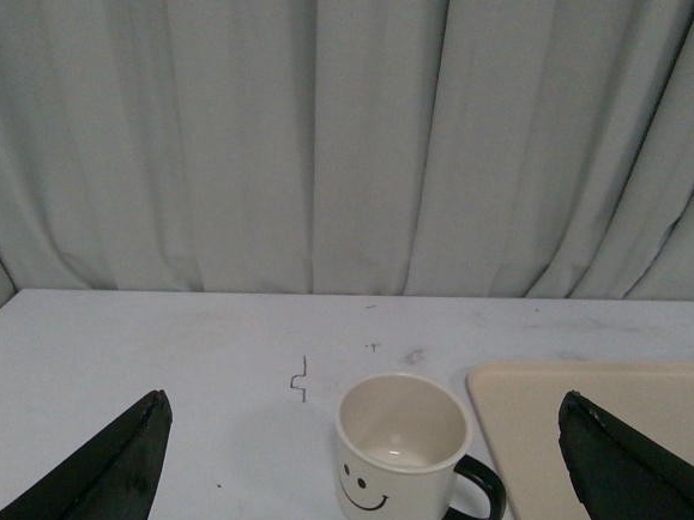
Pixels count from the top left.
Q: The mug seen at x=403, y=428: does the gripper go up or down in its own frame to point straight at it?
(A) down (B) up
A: (A) down
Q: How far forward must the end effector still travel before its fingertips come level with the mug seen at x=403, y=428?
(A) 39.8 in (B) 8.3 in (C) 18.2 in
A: (B) 8.3 in
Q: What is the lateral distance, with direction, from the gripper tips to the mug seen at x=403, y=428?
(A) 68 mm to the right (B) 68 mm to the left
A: (A) 68 mm to the right
